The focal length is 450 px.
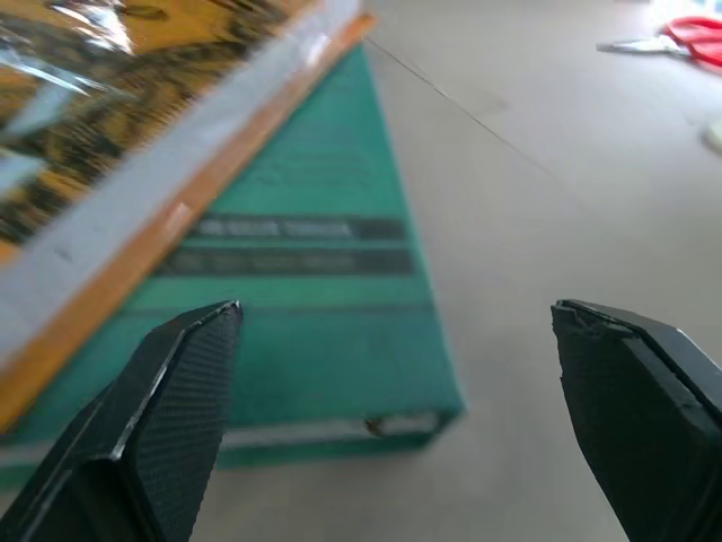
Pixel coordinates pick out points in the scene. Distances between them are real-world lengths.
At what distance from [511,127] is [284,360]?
0.169 m

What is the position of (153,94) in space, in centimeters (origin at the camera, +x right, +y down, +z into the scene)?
(-6.0, -5.3, 13.3)

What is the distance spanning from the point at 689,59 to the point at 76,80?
351 millimetres

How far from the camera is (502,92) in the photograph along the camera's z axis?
0.761 feet

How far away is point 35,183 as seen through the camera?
10.9cm

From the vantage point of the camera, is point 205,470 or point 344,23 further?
point 344,23

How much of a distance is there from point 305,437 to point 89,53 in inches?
5.09

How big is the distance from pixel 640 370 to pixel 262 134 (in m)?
0.117

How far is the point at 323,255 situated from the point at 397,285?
2.2 cm

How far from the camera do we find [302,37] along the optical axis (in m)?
0.171

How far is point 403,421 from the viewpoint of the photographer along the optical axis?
0.322 feet

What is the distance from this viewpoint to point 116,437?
0.185ft

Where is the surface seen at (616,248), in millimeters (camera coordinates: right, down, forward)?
(99, -8, 166)

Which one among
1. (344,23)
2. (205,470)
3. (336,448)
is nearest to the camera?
(205,470)

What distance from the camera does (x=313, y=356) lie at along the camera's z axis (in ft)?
0.335

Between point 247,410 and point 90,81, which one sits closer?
point 247,410

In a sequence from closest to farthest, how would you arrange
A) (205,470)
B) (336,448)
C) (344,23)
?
1. (205,470)
2. (336,448)
3. (344,23)

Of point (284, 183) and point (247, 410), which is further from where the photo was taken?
point (284, 183)

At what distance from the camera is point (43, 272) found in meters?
0.104

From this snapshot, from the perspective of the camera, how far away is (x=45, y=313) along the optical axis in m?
0.100

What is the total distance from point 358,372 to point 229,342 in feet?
0.096

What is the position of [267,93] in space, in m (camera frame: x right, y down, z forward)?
(-0.029, -0.059, 0.148)

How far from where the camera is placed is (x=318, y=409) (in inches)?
3.70
